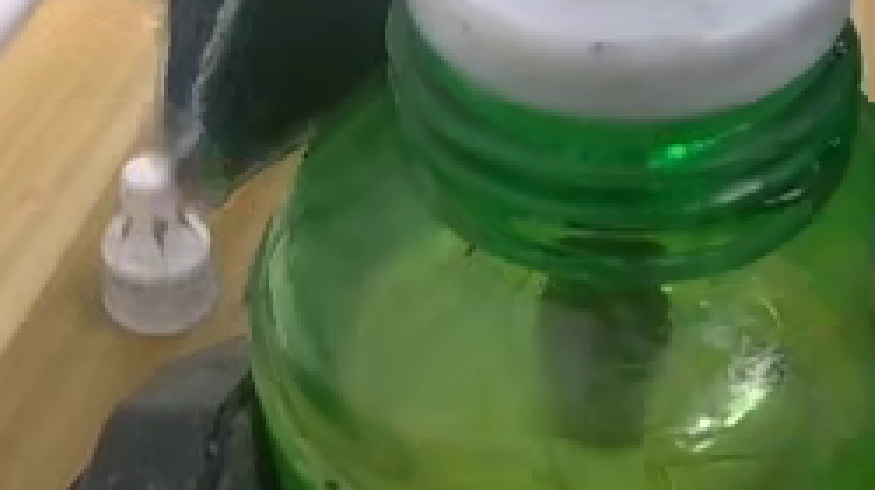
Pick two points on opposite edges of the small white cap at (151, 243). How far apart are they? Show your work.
Physical size ≈ 2.5 cm
Edge pixels: (103, 243), (211, 243)
Size in pixels = 211 − 103 = 108 px
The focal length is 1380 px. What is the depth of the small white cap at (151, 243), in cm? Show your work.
Distance from the camera = focal length × physical size / size in pixels = 1380 × 2.5 / 108 = 31.9 cm
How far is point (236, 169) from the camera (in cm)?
7.5
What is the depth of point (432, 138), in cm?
6.8
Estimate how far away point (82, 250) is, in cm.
35.0
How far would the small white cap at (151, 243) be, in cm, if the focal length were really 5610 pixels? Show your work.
Distance from the camera = focal length × physical size / size in pixels = 5610 × 2.5 / 108 = 129.9 cm
